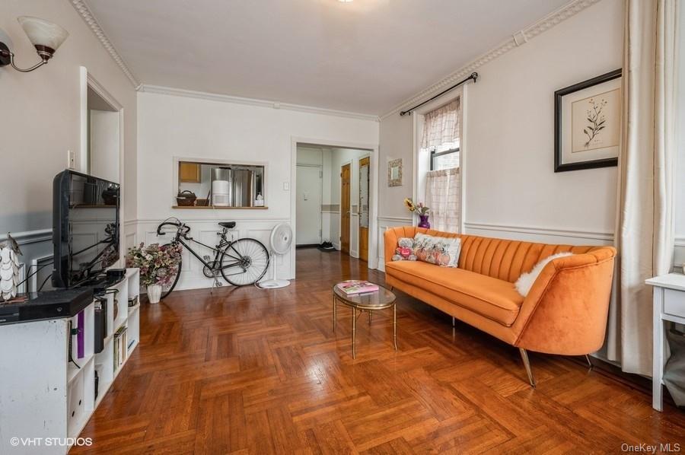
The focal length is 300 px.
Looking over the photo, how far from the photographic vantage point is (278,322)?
2.83 meters

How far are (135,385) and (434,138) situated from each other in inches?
151

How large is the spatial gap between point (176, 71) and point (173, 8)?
3.87 ft

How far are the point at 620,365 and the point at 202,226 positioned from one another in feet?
14.1

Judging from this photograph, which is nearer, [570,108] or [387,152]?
[570,108]

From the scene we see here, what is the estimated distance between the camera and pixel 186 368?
6.61 feet

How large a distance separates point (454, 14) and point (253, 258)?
3562 millimetres

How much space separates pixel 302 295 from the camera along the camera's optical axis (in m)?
3.68

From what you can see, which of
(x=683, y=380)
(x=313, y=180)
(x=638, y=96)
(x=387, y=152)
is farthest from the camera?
(x=313, y=180)

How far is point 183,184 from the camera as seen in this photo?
158 inches

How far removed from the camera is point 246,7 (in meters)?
2.29

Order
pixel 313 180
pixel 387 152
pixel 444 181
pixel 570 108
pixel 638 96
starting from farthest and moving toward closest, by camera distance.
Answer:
pixel 313 180 → pixel 387 152 → pixel 444 181 → pixel 570 108 → pixel 638 96

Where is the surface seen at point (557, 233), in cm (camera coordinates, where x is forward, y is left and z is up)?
(242, -171, -5)

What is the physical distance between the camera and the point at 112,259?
6.95 feet

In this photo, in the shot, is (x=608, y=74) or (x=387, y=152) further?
(x=387, y=152)

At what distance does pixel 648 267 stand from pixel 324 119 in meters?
4.01

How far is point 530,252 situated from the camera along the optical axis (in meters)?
2.45

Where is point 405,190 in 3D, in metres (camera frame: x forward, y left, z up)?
(4.41, -0.91, 0.54)

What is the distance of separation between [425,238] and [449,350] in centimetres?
135

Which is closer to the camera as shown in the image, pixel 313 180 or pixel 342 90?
pixel 342 90

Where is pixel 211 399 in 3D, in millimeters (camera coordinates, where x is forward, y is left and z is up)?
(1691, 728, -962)

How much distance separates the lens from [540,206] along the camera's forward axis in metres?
2.57

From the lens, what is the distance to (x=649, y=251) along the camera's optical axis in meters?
1.81
